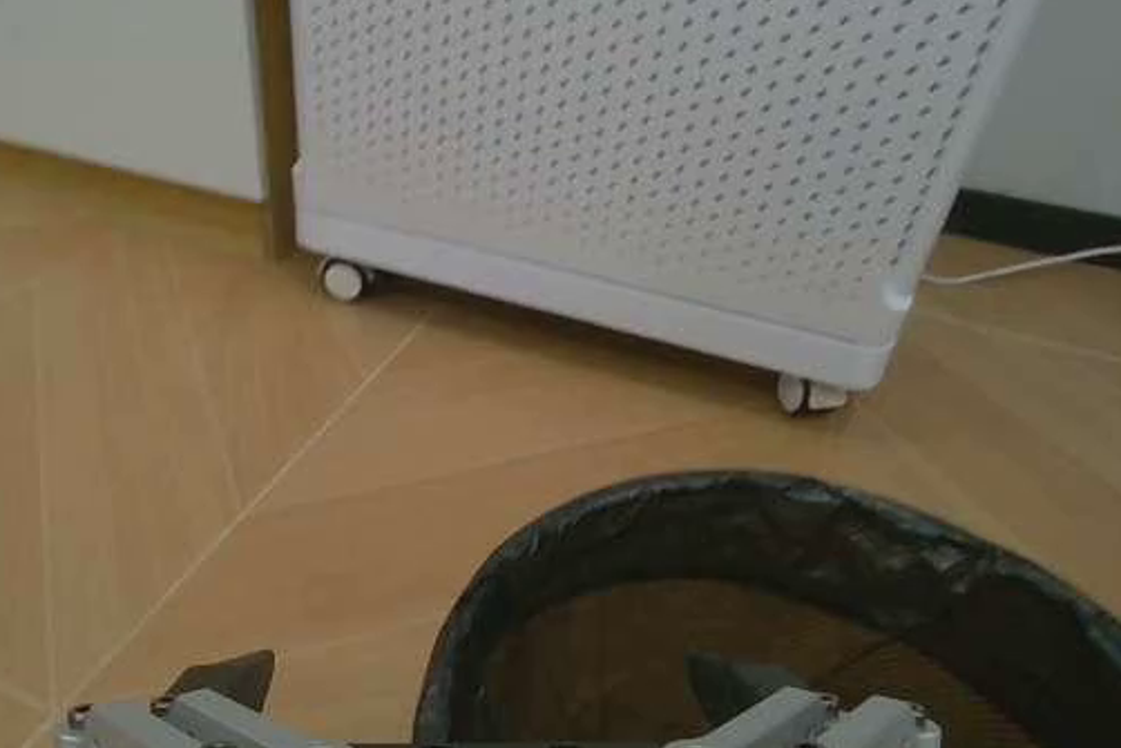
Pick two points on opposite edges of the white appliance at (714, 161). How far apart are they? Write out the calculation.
Physical span: about 54.9 cm
Edge pixels: (300, 161), (963, 161)
Span in the image = 963 - 300 = 663 px
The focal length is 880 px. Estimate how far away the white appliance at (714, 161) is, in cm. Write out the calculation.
Distance from the camera = focal length * physical span / span in the image = 880 * 54.9 / 663 = 72.9 cm
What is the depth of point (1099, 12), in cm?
92.9
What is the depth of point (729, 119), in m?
0.65
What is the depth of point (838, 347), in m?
0.71
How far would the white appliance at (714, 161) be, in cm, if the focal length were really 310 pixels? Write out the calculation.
Distance from the camera = focal length * physical span / span in the image = 310 * 54.9 / 663 = 25.7 cm
